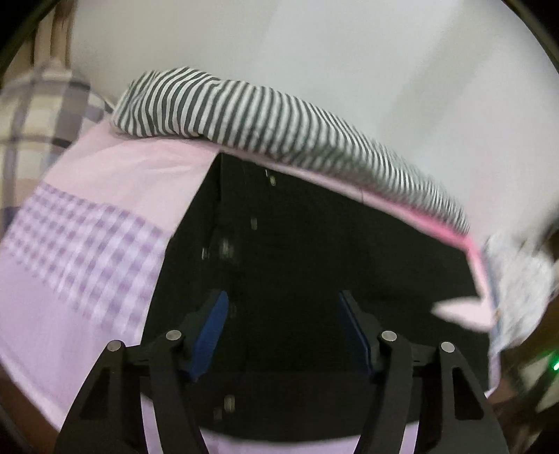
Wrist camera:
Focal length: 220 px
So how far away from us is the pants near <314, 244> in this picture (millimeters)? 286 mm
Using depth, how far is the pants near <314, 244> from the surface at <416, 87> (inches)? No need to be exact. 18 in
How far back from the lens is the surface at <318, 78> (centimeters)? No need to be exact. 38 cm
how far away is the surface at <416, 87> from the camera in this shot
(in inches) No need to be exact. 14 in
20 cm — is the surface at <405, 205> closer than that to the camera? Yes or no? no
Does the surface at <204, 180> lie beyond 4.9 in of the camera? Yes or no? yes
